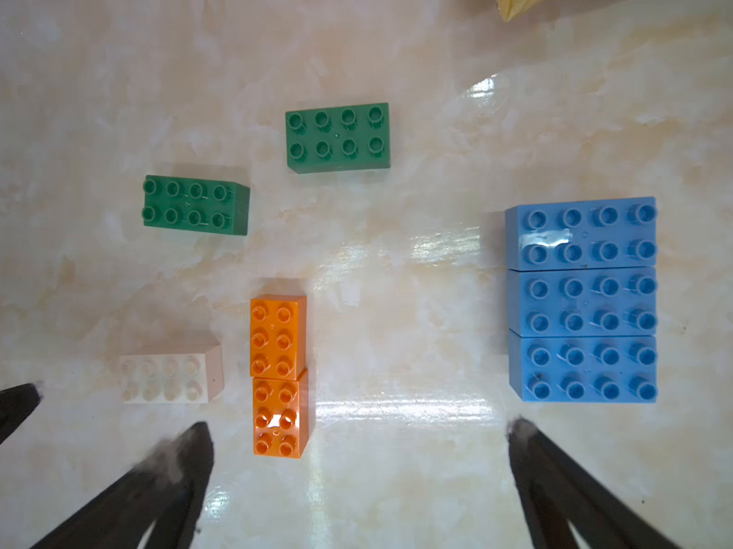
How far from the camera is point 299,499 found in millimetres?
221

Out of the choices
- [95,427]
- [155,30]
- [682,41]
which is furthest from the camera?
[95,427]

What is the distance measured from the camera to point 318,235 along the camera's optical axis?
8.27 inches

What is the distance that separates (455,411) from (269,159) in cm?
20.3

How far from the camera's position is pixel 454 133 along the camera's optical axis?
0.653 feet

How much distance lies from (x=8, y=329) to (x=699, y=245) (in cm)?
48.7

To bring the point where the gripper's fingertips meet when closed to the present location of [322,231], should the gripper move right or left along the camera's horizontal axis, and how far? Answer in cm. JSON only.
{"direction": "left", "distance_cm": 2.7}

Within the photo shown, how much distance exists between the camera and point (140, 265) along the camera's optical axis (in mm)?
222

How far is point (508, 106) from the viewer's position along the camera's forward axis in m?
0.195

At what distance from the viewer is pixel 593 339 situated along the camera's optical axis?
0.161 meters

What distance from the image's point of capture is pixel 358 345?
0.693 feet

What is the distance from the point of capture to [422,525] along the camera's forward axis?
214 millimetres

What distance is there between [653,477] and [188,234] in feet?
1.115

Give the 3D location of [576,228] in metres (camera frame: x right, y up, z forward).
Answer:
(0.104, 0.022, 0.157)

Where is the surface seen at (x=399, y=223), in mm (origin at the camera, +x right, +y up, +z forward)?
(21, 32, 205)

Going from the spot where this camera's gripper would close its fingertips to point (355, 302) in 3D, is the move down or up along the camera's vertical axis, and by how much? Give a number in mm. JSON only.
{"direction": "up", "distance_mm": 31}

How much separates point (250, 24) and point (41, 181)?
7.70 inches

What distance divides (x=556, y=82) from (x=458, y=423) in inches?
8.29

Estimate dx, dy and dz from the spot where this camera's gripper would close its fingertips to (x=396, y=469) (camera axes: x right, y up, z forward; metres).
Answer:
(0.023, -0.075, 0.117)

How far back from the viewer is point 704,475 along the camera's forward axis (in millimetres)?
197

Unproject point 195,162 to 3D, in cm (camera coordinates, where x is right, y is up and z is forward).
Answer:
(-12.3, 7.5, 21.5)

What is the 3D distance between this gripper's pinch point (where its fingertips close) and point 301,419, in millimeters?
120

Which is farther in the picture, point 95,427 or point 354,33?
point 95,427

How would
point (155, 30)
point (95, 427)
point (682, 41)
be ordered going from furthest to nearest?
point (95, 427), point (155, 30), point (682, 41)

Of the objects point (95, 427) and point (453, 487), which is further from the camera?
point (95, 427)

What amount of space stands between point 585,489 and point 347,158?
0.172m
